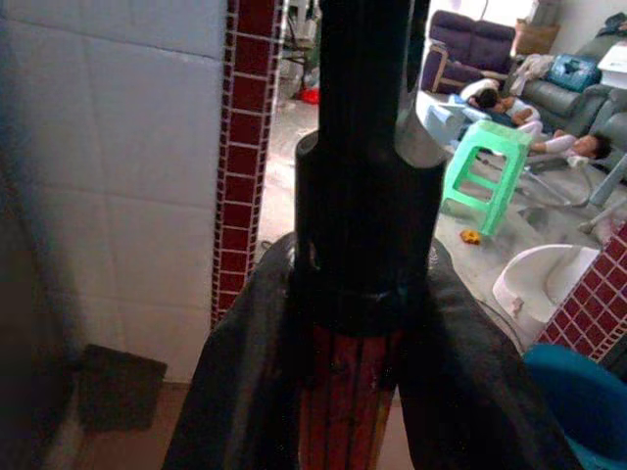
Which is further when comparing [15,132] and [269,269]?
[15,132]

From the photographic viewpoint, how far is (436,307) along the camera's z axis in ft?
0.21

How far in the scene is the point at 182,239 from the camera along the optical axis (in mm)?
674

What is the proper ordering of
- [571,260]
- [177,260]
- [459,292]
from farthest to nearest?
1. [571,260]
2. [177,260]
3. [459,292]

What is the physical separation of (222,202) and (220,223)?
0.137ft

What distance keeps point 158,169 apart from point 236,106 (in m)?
0.16

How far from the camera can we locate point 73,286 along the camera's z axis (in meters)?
0.73

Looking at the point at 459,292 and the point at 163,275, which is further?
the point at 163,275

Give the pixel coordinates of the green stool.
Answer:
[487,162]

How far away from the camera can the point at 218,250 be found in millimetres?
685

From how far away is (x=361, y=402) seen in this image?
76 mm

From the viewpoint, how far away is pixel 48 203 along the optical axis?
0.63 metres

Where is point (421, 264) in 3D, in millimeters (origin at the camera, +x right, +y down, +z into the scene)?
(17, 5, 67)

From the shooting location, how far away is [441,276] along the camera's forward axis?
0.07 meters

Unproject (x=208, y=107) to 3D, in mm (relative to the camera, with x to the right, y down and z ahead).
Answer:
(-151, -174, 546)

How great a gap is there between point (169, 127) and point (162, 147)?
34mm

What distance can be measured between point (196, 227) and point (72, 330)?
388mm

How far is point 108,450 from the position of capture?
0.78 m
